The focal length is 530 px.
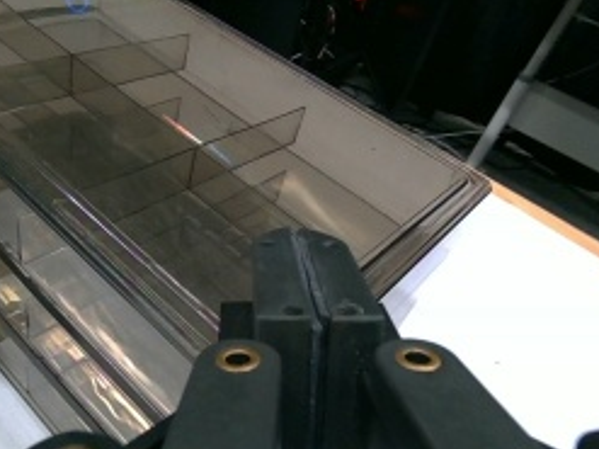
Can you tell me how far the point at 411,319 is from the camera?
0.914 feet

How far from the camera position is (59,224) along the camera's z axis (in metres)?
0.115

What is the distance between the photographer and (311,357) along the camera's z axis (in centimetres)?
7.8

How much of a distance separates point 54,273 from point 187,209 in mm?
60

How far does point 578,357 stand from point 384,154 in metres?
0.176

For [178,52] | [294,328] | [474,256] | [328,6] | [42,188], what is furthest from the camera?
[328,6]

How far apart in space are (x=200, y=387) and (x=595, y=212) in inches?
86.76

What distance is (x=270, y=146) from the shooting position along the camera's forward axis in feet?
0.715

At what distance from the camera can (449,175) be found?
0.197m

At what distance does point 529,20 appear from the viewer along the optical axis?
1.848 metres

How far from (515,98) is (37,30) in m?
1.600

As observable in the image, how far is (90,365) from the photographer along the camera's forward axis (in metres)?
0.126

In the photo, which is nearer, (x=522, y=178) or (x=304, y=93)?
(x=304, y=93)

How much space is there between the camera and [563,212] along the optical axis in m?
1.917

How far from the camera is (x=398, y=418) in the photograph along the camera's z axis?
6.2 cm

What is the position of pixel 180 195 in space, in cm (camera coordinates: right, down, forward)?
(-4.2, -1.0, 18.4)

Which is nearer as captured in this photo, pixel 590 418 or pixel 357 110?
pixel 357 110

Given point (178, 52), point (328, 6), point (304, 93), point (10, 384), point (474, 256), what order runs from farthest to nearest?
point (328, 6) > point (474, 256) > point (178, 52) > point (304, 93) > point (10, 384)

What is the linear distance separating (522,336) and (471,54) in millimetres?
1882

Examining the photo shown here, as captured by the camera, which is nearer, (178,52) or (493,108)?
(178,52)

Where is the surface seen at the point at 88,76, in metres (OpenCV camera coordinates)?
(-0.087, -0.061, 0.210)

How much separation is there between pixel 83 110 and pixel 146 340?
14.3cm

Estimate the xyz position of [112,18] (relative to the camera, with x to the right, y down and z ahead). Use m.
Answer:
(-0.097, -0.107, 0.266)
